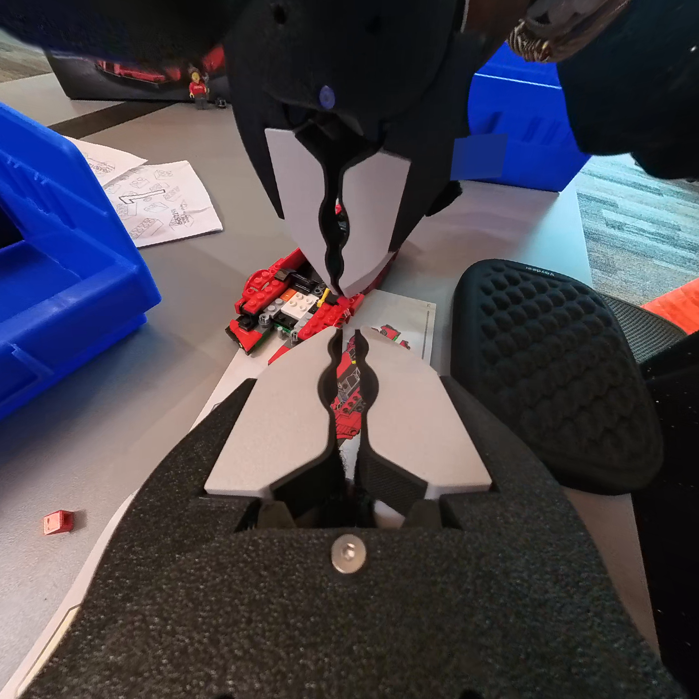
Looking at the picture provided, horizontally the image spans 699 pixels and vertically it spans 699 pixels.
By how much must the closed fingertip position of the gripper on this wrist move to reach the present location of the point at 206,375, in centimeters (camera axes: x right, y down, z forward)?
(-8.8, 2.5, 3.7)

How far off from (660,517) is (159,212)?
40.5cm

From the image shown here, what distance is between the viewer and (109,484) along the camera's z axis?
0.466 ft

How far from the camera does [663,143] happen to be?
6.52 inches

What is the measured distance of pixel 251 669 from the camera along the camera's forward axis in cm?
3.9

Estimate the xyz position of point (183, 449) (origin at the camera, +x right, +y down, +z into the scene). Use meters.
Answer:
(-0.041, 0.025, 0.073)

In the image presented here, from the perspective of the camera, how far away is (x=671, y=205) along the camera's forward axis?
6.920 ft

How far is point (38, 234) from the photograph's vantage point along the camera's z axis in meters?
0.20

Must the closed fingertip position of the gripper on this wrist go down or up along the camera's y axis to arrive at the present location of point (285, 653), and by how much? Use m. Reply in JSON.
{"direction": "down", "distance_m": 0.050}

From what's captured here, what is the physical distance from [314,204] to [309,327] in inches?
2.83

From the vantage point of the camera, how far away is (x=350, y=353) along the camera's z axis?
20.1 centimetres

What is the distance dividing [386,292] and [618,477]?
183mm

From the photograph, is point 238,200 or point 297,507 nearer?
point 297,507

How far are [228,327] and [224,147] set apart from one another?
0.963 ft

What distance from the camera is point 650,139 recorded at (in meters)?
0.16

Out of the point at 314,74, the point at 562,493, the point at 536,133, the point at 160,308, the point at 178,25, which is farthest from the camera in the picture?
the point at 536,133

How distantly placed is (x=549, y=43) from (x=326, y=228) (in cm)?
11.7

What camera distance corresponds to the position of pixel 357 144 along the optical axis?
13.2 cm

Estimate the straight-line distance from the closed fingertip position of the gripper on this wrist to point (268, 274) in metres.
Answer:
0.09

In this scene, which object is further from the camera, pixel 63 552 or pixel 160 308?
pixel 160 308

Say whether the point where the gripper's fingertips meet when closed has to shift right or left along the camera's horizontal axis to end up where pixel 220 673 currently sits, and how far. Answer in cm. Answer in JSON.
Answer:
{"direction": "left", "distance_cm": 1.7}

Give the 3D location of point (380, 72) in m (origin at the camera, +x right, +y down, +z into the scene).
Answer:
(0.009, -0.084, 0.089)

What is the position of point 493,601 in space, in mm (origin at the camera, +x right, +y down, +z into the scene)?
(22, 38, 44)

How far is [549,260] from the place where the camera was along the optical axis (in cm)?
29.9

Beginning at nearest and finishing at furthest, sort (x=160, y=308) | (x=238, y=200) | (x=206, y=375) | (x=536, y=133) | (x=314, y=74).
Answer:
(x=314, y=74) → (x=206, y=375) → (x=160, y=308) → (x=238, y=200) → (x=536, y=133)

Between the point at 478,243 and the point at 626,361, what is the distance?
165 mm

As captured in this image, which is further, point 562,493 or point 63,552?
point 63,552
